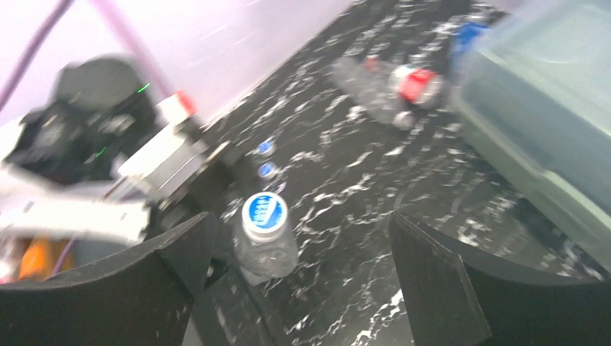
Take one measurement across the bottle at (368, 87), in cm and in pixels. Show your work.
Real size ≈ 6.3 cm
Edges: (355, 102), (377, 77)
Apparent size = √((377 − 355)² + (102 − 77)²) = 33 px
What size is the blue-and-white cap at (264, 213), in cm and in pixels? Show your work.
Real size ≈ 3.4 cm
Edges: (264, 192), (264, 241)
Apparent size = 241 − 192 = 49 px
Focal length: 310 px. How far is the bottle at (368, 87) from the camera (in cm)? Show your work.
Distance from the camera = focal length × real size / apparent size = 310 × 6.3 / 33 = 59.2 cm
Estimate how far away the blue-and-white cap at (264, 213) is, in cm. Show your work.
Distance from the camera = focal length × real size / apparent size = 310 × 3.4 / 49 = 21.5 cm
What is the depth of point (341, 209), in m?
0.567
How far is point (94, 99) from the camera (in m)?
0.248
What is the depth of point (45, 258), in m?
0.703
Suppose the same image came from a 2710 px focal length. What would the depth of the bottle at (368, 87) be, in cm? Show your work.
Distance from the camera = focal length × real size / apparent size = 2710 × 6.3 / 33 = 517.4 cm
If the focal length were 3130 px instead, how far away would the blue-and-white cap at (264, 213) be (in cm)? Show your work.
Distance from the camera = focal length × real size / apparent size = 3130 × 3.4 / 49 = 217.2 cm
